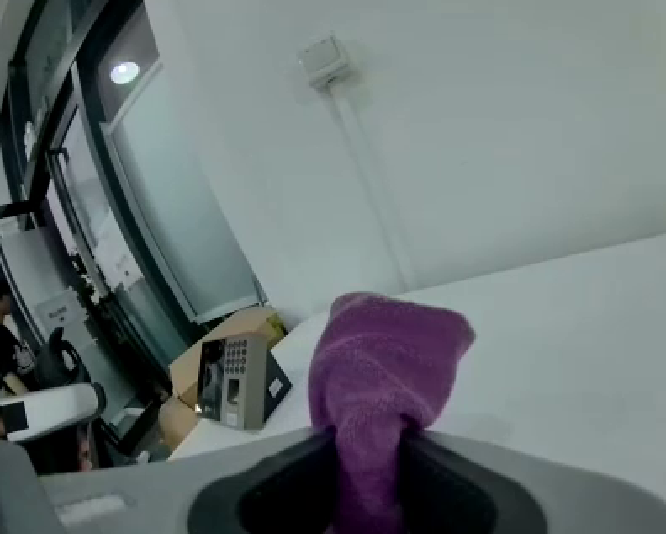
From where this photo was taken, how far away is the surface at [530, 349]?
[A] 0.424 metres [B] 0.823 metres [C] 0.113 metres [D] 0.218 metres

[D]

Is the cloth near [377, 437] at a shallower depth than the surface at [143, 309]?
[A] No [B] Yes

[B]

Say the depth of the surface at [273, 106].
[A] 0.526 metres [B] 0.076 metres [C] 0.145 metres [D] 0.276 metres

[A]

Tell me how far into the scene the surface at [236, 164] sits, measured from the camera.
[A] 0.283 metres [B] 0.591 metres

[B]

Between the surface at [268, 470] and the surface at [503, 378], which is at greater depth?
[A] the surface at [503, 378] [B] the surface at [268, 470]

[A]

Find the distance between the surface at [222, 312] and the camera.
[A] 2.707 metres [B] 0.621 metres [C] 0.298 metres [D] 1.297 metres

[D]

